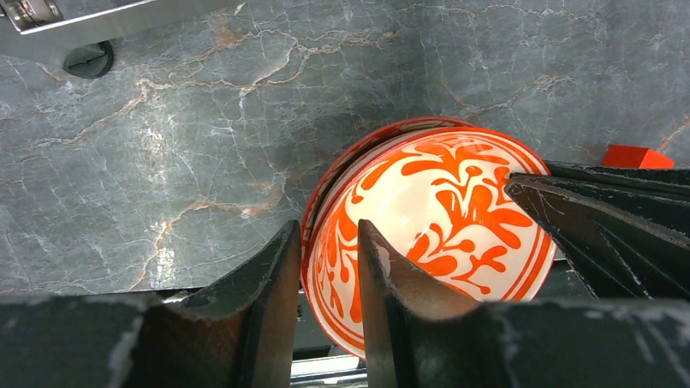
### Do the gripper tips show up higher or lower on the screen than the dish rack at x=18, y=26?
lower

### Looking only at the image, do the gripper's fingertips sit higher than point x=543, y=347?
yes

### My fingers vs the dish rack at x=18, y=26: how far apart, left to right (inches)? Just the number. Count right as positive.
-3.5

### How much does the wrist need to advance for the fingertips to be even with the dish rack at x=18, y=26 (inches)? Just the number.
0.9

